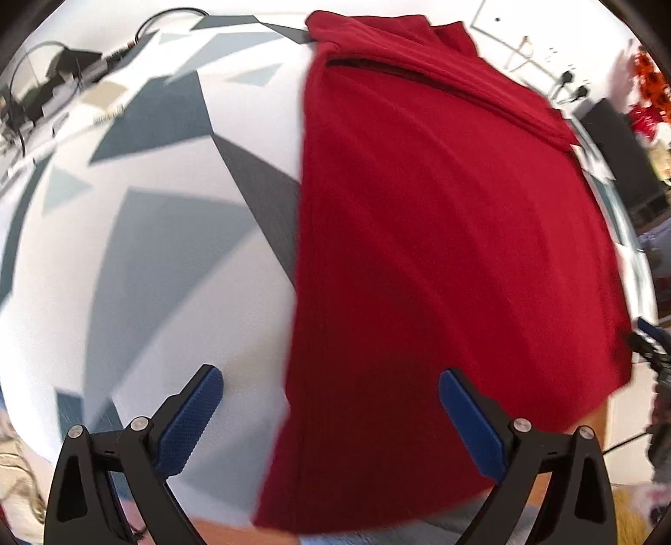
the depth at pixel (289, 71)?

0.215 meters

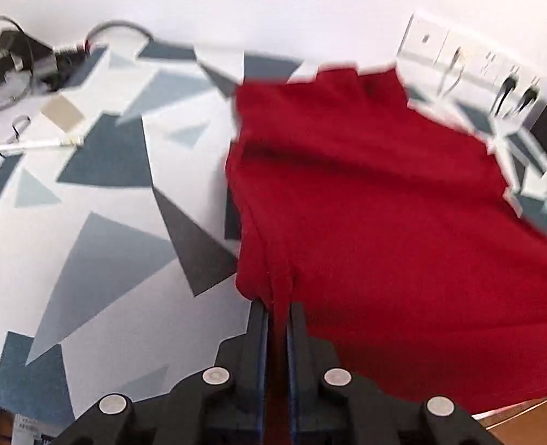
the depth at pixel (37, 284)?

0.240 meters

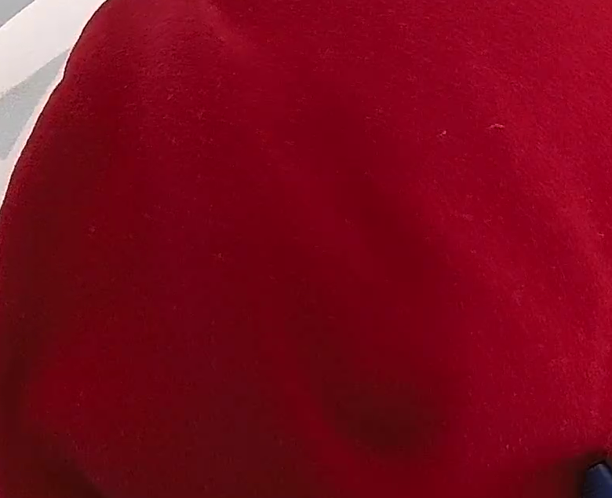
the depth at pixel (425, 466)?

0.097 meters

